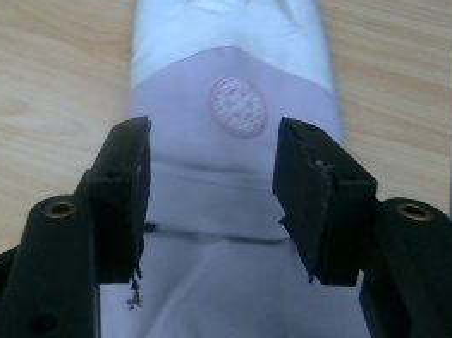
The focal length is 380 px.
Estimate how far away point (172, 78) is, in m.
0.183
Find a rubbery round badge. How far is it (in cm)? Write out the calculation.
Location: (236, 102)
Edge pixels: (216, 84), (261, 129)
Size in the image = √((261 − 216)² + (129 − 84)²) = 64 px
Actual size ≈ 3.0 cm
Depth = focal length × actual size / size in the image = 380 × 3.0 / 64 = 17.8 cm
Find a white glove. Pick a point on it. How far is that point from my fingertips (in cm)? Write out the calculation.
Where the fingertips would meet: at (205, 153), depth ≈ 11.2 cm
White glove: at (231, 66), depth ≈ 18.7 cm
Ahead = object depth − fingertip depth = 18.7 − 11.2 = 7.5 cm
Right of the fingertips ≈ 1.8 cm
Down from the fingertips ≈ -3.9 cm
Total distance = √(ahead² + right² + down²) = √(7.5² + 1.8² + (-3.9)²) = 8.6 cm
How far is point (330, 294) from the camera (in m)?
0.123
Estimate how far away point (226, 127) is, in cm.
17.4
